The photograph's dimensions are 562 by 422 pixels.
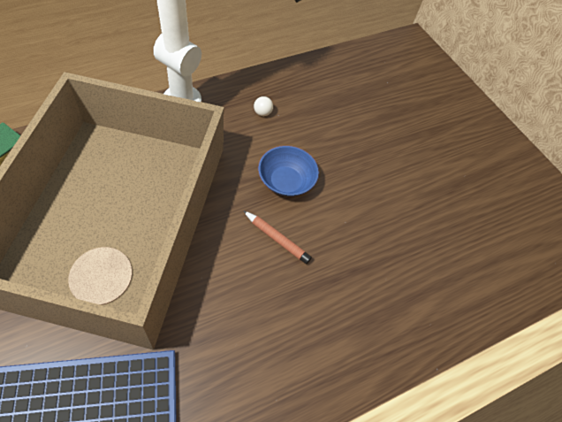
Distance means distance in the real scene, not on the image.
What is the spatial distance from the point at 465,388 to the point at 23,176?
73.3 cm

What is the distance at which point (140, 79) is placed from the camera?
2.071 m

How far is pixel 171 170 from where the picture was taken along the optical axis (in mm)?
860

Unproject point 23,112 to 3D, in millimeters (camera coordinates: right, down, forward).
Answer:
(-1109, -422, 1896)

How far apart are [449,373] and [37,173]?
0.754 metres

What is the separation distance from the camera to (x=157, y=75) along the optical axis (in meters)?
2.094

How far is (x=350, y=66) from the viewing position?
1.067m

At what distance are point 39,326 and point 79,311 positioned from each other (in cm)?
14.5

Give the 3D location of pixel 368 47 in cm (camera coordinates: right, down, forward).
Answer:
(21.2, -39.6, 110.9)

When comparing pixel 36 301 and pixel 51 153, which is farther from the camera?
pixel 51 153

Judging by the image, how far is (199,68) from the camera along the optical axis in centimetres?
214.8

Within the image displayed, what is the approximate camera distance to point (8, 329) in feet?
2.239

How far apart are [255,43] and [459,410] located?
227.1cm

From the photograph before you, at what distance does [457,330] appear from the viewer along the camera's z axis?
0.770 m

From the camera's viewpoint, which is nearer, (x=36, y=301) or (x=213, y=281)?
(x=36, y=301)

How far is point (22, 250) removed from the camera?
74.4 cm
